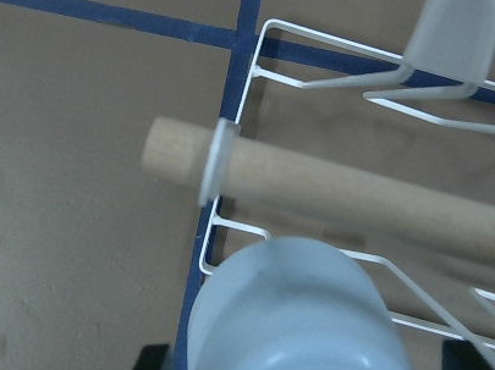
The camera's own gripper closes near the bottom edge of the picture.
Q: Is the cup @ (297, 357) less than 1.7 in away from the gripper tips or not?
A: Yes
